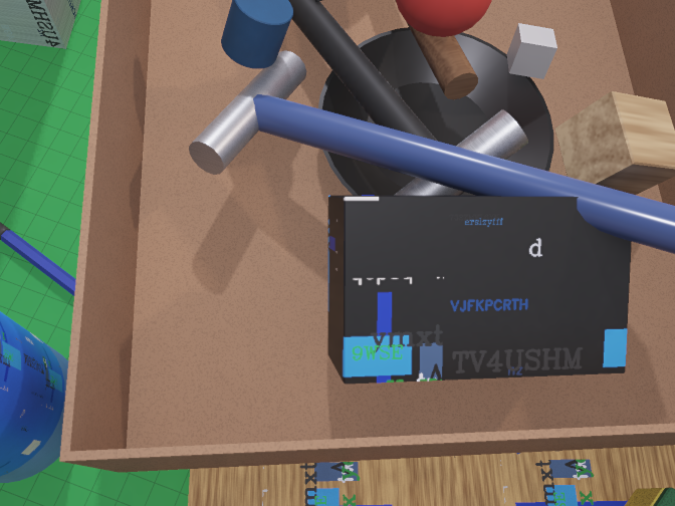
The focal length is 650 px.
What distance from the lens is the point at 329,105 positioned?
0.479 meters

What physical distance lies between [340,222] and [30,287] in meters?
0.228

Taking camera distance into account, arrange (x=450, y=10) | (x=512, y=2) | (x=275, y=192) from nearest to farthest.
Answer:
1. (x=450, y=10)
2. (x=275, y=192)
3. (x=512, y=2)

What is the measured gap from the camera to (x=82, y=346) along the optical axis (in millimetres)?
310

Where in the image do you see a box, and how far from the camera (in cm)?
[472, 289], 35.7 cm

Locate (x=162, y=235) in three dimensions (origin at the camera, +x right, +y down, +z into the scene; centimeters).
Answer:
(-12.3, -1.2, 45.2)

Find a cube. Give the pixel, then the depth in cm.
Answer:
[621, 144], 36.6 cm

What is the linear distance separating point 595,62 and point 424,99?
155mm

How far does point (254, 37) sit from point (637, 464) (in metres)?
0.377

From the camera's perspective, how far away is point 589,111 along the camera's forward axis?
386 millimetres

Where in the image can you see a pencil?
(34,256)

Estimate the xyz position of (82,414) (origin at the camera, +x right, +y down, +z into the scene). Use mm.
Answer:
(-122, 77, 308)

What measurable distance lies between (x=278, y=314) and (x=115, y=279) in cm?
11.2

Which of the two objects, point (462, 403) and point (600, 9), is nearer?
point (462, 403)

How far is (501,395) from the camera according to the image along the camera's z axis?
434 mm

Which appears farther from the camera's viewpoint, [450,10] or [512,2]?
[512,2]

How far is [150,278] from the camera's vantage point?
44.0 centimetres

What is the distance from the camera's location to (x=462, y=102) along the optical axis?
51.0 centimetres

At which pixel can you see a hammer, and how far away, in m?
(446, 165), 0.386 m

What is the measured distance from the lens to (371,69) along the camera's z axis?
0.453m

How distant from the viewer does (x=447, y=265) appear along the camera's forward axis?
35.3cm
